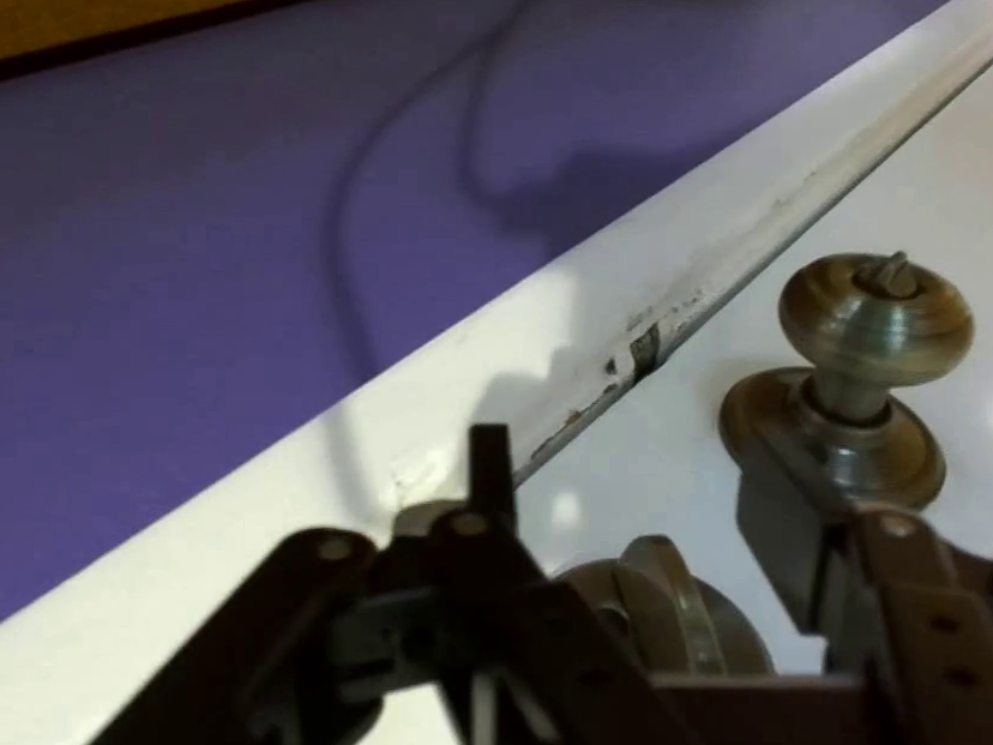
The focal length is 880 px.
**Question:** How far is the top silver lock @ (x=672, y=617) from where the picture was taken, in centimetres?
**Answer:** The depth of the top silver lock @ (x=672, y=617) is 19.6 centimetres.

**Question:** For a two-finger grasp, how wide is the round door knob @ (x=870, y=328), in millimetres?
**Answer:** Edge to edge, the round door knob @ (x=870, y=328) spans 44 millimetres.

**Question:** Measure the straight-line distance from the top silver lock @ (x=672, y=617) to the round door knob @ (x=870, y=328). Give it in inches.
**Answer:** From the top silver lock @ (x=672, y=617) to the round door knob @ (x=870, y=328) it is 4.0 inches.

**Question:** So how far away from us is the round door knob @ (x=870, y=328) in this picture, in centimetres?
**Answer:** From where the picture was taken, the round door knob @ (x=870, y=328) is about 23.9 centimetres away.

